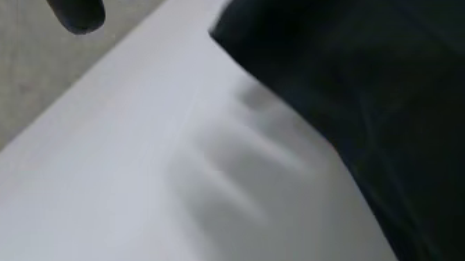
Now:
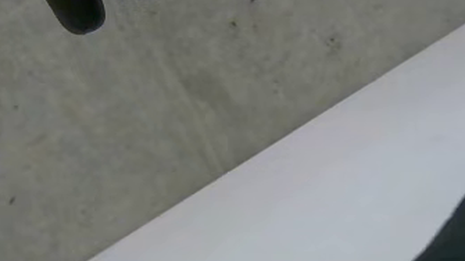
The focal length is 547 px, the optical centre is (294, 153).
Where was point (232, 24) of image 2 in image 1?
out of view
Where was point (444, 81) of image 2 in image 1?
out of view
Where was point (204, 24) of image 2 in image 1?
out of view
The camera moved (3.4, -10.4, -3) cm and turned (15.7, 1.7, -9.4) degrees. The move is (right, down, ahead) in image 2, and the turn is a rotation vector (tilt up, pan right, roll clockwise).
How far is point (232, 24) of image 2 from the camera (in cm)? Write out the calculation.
Match in image 1: out of view, so can't triangulate
Depth by eye ≈ 64.7 cm
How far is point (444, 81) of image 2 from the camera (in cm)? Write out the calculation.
Match in image 1: out of view, so can't triangulate
Depth by eye ≈ 62.8 cm
